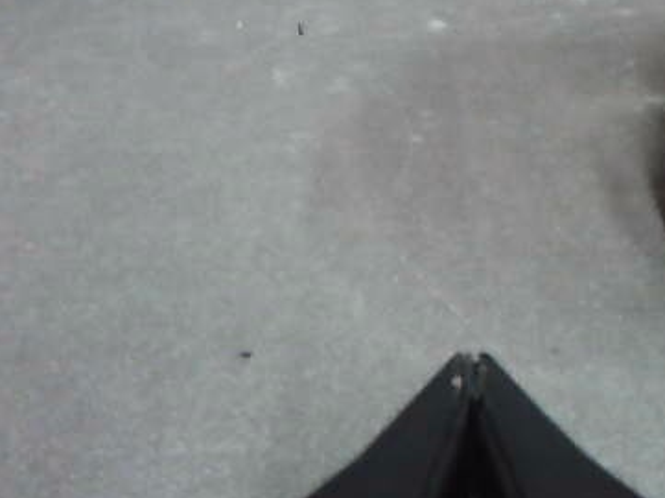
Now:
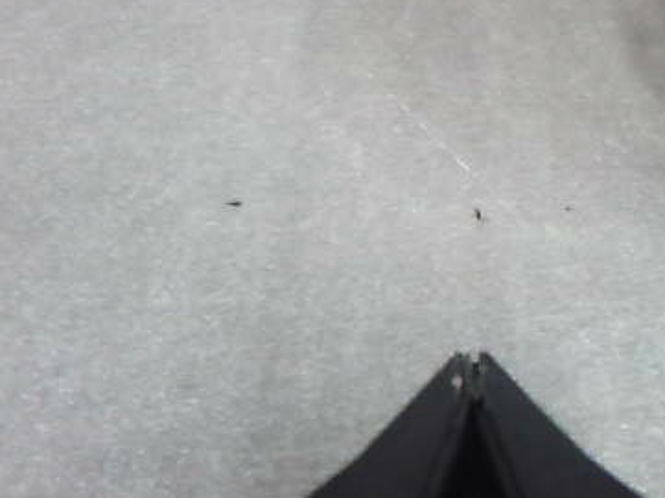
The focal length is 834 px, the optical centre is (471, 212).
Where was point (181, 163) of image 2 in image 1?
[197, 317]
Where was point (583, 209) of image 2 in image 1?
[568, 351]
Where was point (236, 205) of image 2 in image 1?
[247, 356]
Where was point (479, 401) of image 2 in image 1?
on the gripper
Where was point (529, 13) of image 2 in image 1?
[516, 168]
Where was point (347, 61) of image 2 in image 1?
[349, 217]
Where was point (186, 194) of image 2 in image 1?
[201, 347]
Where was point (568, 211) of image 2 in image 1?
[554, 353]
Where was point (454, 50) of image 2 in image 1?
[447, 204]
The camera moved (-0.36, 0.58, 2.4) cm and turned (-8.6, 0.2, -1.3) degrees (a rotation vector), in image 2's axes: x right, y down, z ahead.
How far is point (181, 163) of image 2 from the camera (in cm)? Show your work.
Match in image 1: (197, 317)
Lens distortion: small
With the camera's turn undone = (197, 317) rotated by (8.6, -0.2, 1.3) degrees = (195, 185)
Parallax in y = 185 - 163 = 22 px
Pixels from centre = 185 - 212 = -27 px
Depth = (focal length * move down - pixels from centre * move ahead) / parallax = (834 * 0.58 - (-27) * 2.4) / 22 = (483.72 - (-64.8)) / 22 = 548.52 / 22 = 24.9 cm
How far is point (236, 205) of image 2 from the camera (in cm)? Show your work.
Match in image 1: (247, 356)
Lens distortion: small
With the camera's turn undone = (247, 356) rotated by (8.6, -0.2, 1.3) degrees = (245, 224)
Parallax in y = 224 - 205 = 19 px
Pixels from centre = 224 - 212 = 12 px
Depth = (focal length * move down - pixels from centre * move ahead) / parallax = (834 * 0.58 - 12 * 2.4) / 19 = (483.72 - 28.8) / 19 = 454.92 / 19 = 23.9 cm
